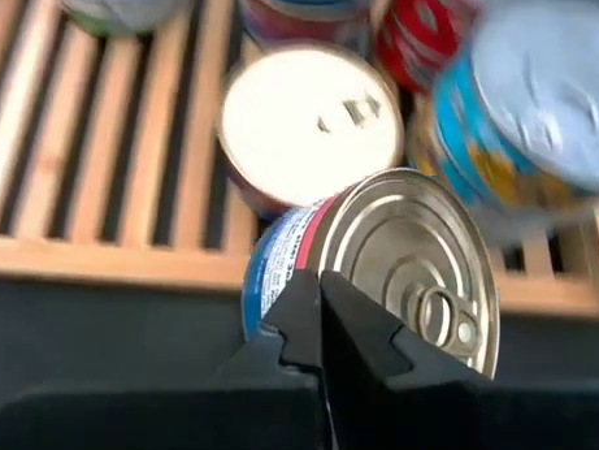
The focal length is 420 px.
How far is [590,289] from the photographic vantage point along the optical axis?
0.734 ft

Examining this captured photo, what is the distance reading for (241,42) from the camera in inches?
10.65

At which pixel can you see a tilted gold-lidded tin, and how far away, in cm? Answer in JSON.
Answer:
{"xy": [395, 281], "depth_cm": 13.1}

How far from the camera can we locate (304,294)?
0.089 meters

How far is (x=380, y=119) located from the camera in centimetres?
21.0

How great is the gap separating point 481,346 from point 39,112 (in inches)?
10.10

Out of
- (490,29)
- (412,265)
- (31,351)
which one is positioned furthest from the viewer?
(31,351)

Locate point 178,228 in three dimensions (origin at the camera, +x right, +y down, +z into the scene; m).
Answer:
(-0.065, 0.002, 0.224)

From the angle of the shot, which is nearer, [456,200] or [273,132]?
[456,200]

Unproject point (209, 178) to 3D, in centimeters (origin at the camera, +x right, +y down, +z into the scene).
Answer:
(-5.2, -2.6, 23.9)

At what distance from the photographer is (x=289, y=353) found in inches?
2.57

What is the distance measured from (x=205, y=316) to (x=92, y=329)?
0.057 meters

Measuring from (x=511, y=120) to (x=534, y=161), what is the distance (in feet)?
0.058

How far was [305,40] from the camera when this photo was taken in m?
0.240

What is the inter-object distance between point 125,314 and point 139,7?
0.171 m

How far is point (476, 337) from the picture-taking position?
0.138 meters

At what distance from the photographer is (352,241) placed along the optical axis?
0.124m
